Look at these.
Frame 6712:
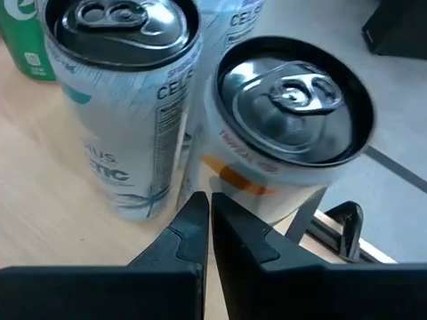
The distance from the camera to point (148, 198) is 17.7cm.
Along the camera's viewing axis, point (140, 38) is 9.4cm out.
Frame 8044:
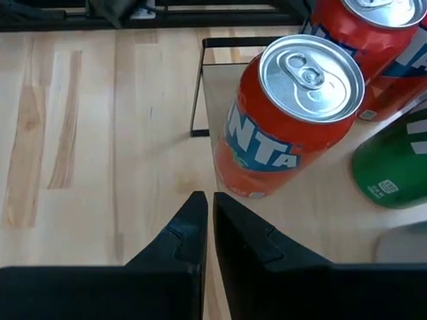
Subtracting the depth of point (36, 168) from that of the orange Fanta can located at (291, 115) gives -23.3cm.
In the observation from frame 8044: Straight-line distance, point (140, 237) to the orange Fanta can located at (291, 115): 28.2cm.
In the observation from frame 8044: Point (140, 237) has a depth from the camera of 35.9cm.
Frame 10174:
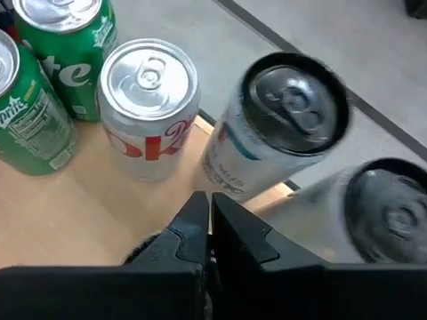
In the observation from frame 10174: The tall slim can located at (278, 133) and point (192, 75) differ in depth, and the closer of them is the tall slim can located at (278, 133).
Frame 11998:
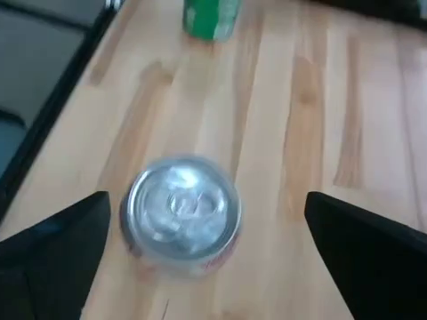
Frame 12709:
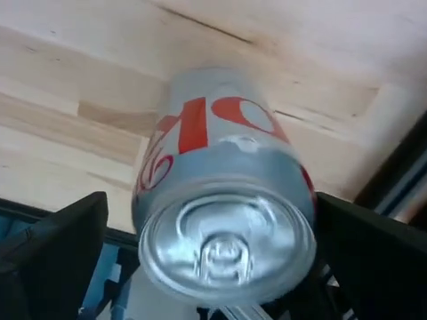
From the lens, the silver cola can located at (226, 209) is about 9.1cm away.
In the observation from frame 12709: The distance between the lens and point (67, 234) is 7.3cm.
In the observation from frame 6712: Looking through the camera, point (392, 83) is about 190.7cm away.
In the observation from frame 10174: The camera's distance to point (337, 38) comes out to 170.1cm.
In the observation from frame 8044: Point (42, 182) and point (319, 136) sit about 35.8cm from each other.
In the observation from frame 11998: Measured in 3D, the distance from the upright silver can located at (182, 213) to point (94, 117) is 19.5cm.
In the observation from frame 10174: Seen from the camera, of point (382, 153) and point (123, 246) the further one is point (382, 153).
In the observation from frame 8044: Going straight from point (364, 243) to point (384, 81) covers 13.2cm.
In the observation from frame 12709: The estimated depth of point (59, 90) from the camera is 18.8cm.
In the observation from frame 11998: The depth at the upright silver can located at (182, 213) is 13.8cm.
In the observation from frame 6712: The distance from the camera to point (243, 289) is 7.0cm.
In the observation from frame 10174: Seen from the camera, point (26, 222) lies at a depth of 23.3cm.
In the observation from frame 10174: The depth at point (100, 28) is 17.7cm.
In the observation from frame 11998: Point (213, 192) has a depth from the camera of 14.5cm.
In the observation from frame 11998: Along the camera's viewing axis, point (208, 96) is 32.2cm out.
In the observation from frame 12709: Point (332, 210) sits 9.7cm from the camera.
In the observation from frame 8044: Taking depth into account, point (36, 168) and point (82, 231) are 11.2cm apart.
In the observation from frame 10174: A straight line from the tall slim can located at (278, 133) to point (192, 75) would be 6.9cm long.
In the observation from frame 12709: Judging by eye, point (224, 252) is 9.7cm from the camera.
